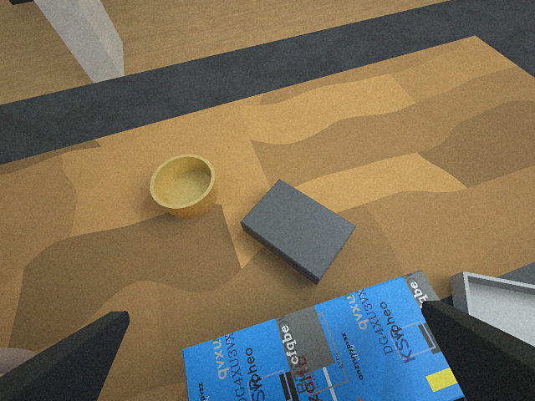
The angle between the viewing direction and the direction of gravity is 30°.
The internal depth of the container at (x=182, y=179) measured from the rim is 1.7 centimetres.
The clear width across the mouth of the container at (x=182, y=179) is 4.5 centimetres.
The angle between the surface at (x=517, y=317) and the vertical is 90°.
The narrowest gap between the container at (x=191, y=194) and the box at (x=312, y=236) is 3.2 centimetres.
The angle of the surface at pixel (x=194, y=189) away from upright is 90°.
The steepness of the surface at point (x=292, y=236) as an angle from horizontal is 0°.
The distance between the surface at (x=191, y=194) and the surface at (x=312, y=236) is 10.4 centimetres.
